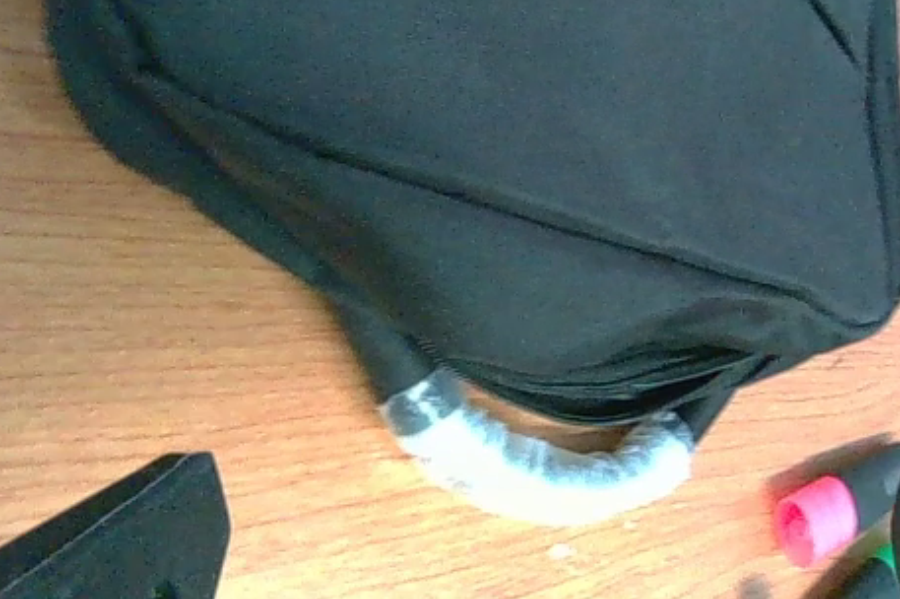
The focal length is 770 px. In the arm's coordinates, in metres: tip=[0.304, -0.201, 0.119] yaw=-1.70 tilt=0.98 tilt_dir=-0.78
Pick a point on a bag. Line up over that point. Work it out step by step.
Bag: pixel (511, 38)
Going straight down, the gripper lands at: (242, 478)
Error right in the image ≈ 0.023 m
Error up in the image ≈ 0.091 m
Image right, in the arm's axes = (cos(yaw), sin(yaw)) = (cos(-1.70), sin(-1.70)) = (-0.129, -0.992)
Image up, in the arm's axes = (-sin(yaw), cos(yaw)) = (0.992, -0.129)
Move = error right * image right + error up * image up = 0.023 * (-0.129, -0.992) + 0.091 * (0.992, -0.129) = (0.087, -0.035) m
New position = tip + move = (0.304, -0.201) + (0.087, -0.035) = (0.391, -0.236) m
Length of the move = sqrt(0.087^2 + (-0.035)^2) = 0.094 m
Lined up before moving (within 0.02 m)? 0.094 >= 0.02, so no
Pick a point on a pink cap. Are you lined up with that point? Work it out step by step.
Pink cap: pixel (818, 517)
Going straight down, the gripper lands at: (242, 478)
Error right in the image ≈ 0.211 m
Error up in the image ≈ -0.018 m
Image right, in the arm's axes = (cos(yaw), sin(yaw)) = (cos(-1.70), sin(-1.70)) = (-0.129, -0.992)
Image up, in the arm's axes = (-sin(yaw), cos(yaw)) = (0.992, -0.129)
Move = error right * image right + error up * image up = 0.211 * (-0.129, -0.992) + (-0.018) * (0.992, -0.129) = (-0.045, -0.207) m
New position = tip + move = (0.304, -0.201) + (-0.045, -0.207) = (0.259, -0.408) m
Length of the move = sqrt((-0.045)^2 + (-0.207)^2) = 0.212 m
Lined up (within 0.02 m)? 0.212 >= 0.02, so no
